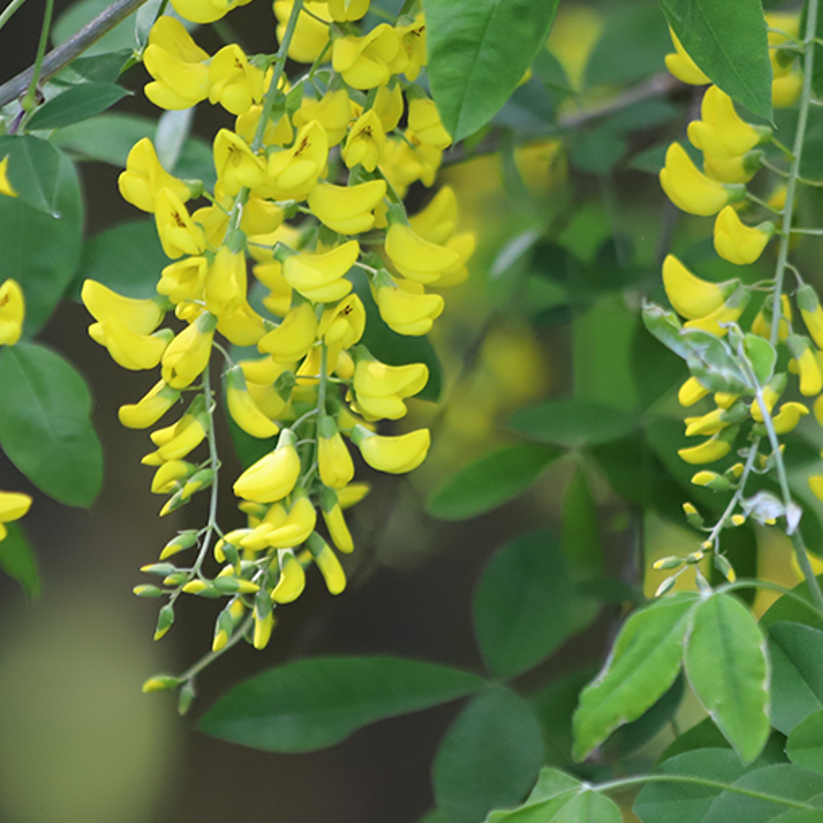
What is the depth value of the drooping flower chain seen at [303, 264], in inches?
14.1 inches.
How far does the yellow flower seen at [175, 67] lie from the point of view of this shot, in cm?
It's about 35.3 centimetres away.
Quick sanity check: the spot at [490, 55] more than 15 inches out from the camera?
Nope
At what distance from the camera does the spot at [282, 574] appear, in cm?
About 38.2 centimetres.
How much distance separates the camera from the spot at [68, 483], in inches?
It's 17.4 inches away.
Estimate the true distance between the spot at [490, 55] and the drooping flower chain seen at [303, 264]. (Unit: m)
0.074 metres
